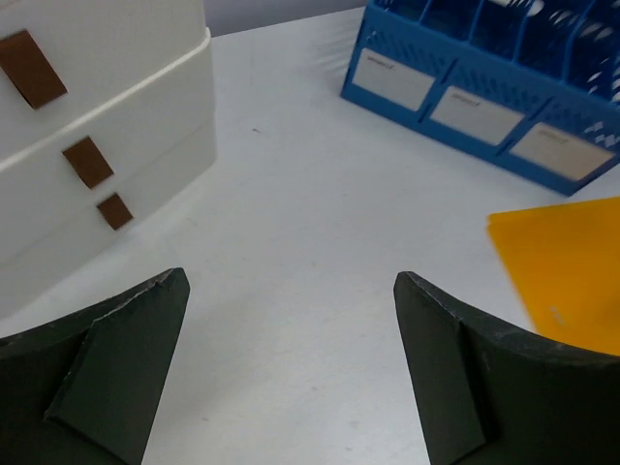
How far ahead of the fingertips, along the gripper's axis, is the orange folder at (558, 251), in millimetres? roughly 181 millimetres
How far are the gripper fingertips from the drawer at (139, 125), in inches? roughly 8.2 inches
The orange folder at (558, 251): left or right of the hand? right
